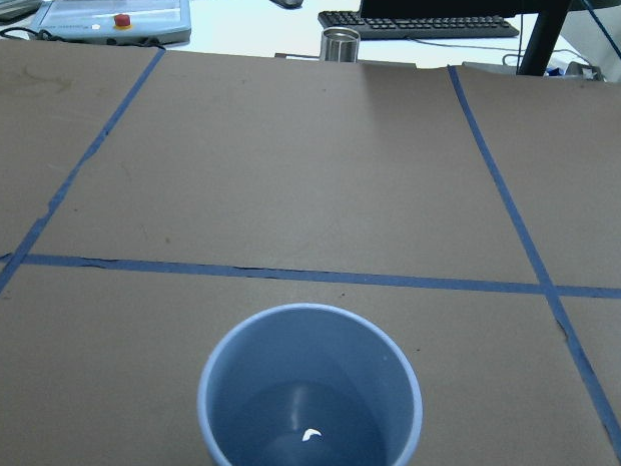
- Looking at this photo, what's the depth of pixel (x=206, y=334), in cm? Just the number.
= 30.3
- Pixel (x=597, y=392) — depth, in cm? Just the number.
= 29.0
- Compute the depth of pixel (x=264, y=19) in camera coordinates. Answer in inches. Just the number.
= 41.2
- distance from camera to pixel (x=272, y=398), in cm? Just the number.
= 22.5
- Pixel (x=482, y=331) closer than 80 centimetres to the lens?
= yes
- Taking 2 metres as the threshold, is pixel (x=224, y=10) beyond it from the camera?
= no
